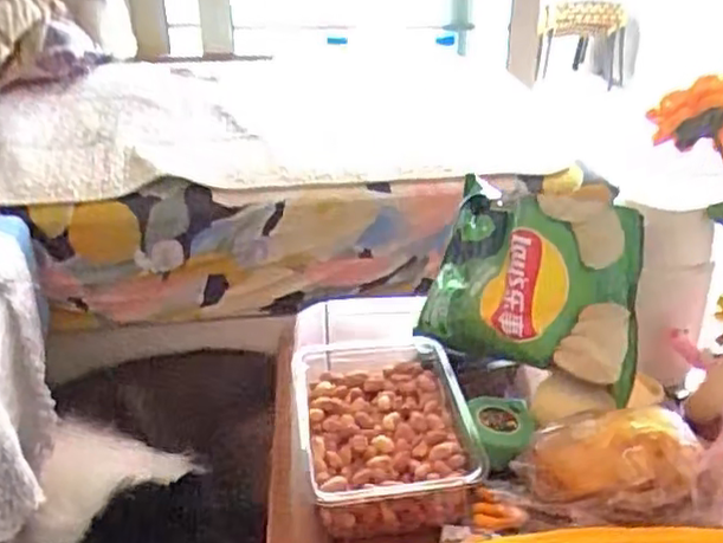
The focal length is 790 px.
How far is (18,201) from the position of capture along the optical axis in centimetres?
106.4

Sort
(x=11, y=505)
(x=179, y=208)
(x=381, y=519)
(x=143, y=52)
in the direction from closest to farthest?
1. (x=381, y=519)
2. (x=11, y=505)
3. (x=179, y=208)
4. (x=143, y=52)

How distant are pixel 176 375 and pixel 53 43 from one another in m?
0.667

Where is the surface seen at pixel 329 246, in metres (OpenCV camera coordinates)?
(-0.046, -0.035, 1.166)

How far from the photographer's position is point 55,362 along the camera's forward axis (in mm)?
1149

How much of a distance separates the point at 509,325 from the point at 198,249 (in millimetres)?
655

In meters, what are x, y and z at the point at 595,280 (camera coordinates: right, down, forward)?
(0.171, 0.007, 0.566)

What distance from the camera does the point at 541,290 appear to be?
54.8 centimetres

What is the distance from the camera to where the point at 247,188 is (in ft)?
3.814

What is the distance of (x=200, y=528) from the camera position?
88.8 cm

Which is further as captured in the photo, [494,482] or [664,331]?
[664,331]

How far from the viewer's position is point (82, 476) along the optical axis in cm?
90.1

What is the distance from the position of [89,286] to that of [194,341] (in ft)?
0.571

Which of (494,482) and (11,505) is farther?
(11,505)

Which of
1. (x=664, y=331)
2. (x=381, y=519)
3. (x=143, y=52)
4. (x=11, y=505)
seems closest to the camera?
(x=381, y=519)

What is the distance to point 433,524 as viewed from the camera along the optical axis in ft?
1.643

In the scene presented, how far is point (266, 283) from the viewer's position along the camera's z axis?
3.852 ft

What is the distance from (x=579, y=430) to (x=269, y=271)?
2.388ft

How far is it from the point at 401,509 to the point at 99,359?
0.783 m

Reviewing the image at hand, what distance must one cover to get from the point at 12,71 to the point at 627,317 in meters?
1.259

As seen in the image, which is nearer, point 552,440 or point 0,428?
point 552,440

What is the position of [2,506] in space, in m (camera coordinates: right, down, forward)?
(-0.357, 0.236, 0.796)

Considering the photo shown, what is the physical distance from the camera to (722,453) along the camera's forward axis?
45.2 centimetres
